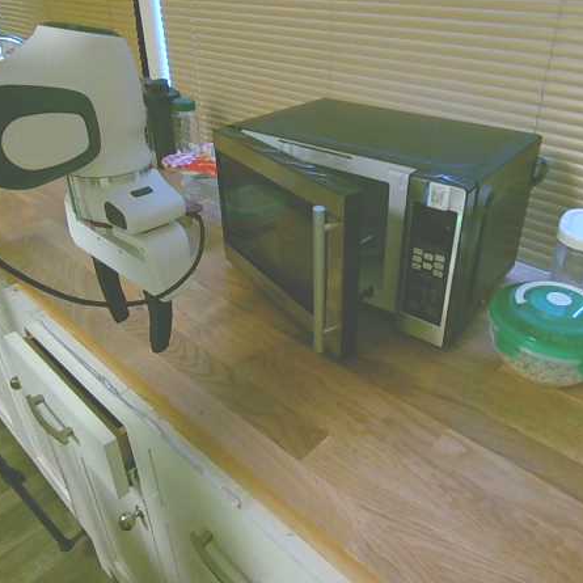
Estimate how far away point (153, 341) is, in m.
0.605
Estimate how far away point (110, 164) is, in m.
0.500
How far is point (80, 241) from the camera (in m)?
0.621
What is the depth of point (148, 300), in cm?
57.4
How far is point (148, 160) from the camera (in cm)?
53.2
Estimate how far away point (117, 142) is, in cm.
49.5
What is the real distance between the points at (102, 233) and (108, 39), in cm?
20.8
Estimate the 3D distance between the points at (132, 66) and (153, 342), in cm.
30.1
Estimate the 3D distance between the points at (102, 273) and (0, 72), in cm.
26.8
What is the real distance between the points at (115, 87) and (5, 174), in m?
0.124
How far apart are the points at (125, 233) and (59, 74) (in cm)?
15.3
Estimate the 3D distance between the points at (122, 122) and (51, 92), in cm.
7.2
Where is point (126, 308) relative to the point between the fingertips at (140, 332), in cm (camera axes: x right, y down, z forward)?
-2.5, -2.8, 2.0
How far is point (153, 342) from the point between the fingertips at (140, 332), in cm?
5.1
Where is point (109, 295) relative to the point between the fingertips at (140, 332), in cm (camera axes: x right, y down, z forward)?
-3.7, -4.6, -0.5
